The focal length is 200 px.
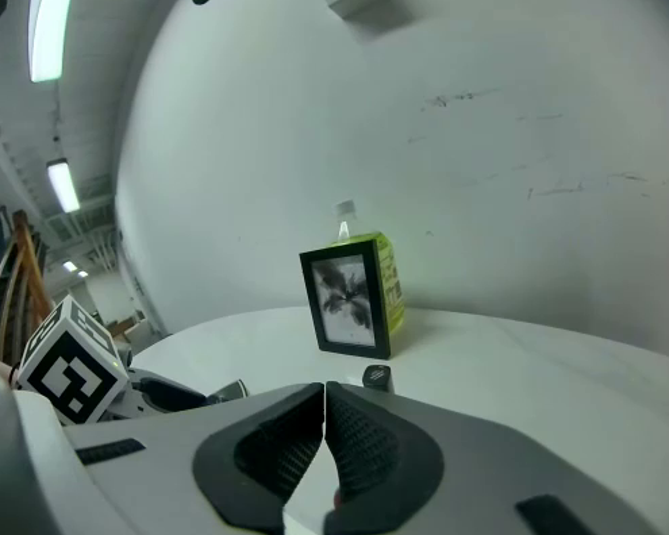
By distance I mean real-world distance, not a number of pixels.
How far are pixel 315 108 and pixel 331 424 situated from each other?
450 mm

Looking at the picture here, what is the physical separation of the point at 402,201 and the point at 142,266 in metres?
2.845

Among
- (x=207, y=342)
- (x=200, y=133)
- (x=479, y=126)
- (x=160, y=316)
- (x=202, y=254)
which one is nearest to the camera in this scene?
(x=479, y=126)

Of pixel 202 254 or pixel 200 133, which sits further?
pixel 202 254

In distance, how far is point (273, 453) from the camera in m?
0.061

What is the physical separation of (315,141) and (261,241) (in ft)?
0.953

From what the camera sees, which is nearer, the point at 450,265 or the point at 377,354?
the point at 377,354

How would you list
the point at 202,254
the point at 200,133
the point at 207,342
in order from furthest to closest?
the point at 202,254, the point at 200,133, the point at 207,342

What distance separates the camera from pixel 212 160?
20.88 inches

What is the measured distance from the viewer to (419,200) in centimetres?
30.3

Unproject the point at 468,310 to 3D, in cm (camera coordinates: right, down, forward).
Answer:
(22.5, 6.9, 30.6)

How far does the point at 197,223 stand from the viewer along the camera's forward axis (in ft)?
2.301

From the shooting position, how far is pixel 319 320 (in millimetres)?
296

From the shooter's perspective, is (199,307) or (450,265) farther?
(199,307)

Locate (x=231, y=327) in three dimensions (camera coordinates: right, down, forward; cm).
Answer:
(-26.9, 15.6, 48.5)

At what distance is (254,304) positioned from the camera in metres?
0.655

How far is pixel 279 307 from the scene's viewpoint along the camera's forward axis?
57.9 centimetres

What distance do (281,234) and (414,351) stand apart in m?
0.380

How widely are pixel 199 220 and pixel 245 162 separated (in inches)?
14.88

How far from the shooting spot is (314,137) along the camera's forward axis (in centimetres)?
35.3

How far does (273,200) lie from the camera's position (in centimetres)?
45.9

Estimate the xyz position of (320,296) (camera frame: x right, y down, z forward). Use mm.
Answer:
(-19, 41, 288)

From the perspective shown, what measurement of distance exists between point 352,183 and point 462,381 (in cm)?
33.6
